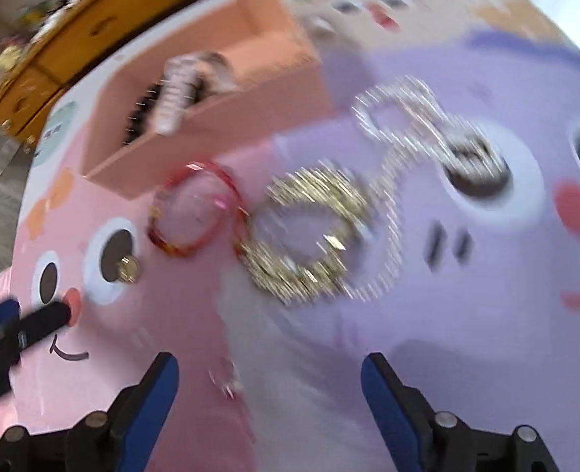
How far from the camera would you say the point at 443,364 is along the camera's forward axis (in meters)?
0.121

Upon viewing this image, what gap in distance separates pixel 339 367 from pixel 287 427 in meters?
0.041

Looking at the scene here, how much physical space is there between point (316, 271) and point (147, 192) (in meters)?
0.145

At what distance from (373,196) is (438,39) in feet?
0.497

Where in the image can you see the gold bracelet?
(304, 240)

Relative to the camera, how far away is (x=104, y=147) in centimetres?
21.1

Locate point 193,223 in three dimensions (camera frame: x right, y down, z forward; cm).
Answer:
(-6.1, -0.8, 18.9)

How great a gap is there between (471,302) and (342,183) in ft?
0.291

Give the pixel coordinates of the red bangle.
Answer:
(196, 207)

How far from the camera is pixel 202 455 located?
0.454 ft

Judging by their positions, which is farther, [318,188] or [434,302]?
[318,188]

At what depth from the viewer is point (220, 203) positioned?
187mm

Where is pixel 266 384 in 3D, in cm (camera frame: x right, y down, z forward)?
(-1.1, 7.4, 14.3)

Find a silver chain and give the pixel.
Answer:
[400,129]

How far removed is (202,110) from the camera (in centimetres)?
15.7

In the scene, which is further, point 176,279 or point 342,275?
point 176,279

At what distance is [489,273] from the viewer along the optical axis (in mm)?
127

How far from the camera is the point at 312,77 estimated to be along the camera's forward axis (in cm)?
15.0

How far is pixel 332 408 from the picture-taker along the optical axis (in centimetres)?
13.0

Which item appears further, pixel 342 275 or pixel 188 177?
pixel 188 177
